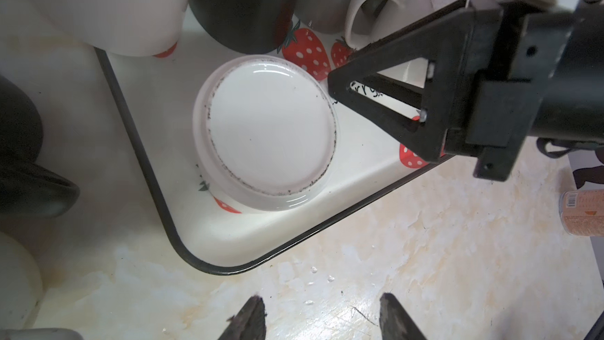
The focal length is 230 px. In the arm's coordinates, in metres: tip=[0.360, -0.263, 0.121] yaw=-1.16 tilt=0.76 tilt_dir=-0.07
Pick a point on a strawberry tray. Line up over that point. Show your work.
Strawberry tray: at (223, 240)
Going straight down, the gripper lands at: (264, 268)
Offset right in the picture ~ -0.033 m
Offset up in the picture ~ 0.022 m
Picture right, in the arm's axes = (cos(yaw), sin(yaw)) = (cos(-1.16), sin(-1.16)) = (0.399, -0.917)
Picture up, in the arm's axes = (-sin(yaw), cos(yaw)) = (0.917, 0.399)
Move = offset right * picture right + offset up * picture up = -0.033 * (0.399, -0.917) + 0.022 * (0.917, 0.399) = (0.007, 0.039) m
Goal = tip + move = (0.360, -0.263) + (0.007, 0.039) = (0.367, -0.224) m
Length of the move = sqrt(0.007**2 + 0.039**2) = 0.040 m
Lined up already (within 0.02 m)? 0.040 >= 0.02, so no
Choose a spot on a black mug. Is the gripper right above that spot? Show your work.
Black mug: at (243, 11)
Going straight down, the gripper lands at: (264, 268)
Offset right in the picture ~ -0.032 m
Offset up in the picture ~ 0.174 m
Picture right, in the arm's axes = (cos(yaw), sin(yaw)) = (cos(-1.16), sin(-1.16)) = (0.399, -0.917)
Picture up, in the arm's axes = (-sin(yaw), cos(yaw)) = (0.917, 0.399)
Move = offset right * picture right + offset up * picture up = -0.032 * (0.399, -0.917) + 0.174 * (0.917, 0.399) = (0.147, 0.099) m
Goal = tip + move = (0.360, -0.263) + (0.147, 0.099) = (0.507, -0.164) m
Length of the move = sqrt(0.147**2 + 0.099**2) = 0.177 m
Lined up (within 0.02 m)? 0.177 >= 0.02, so no
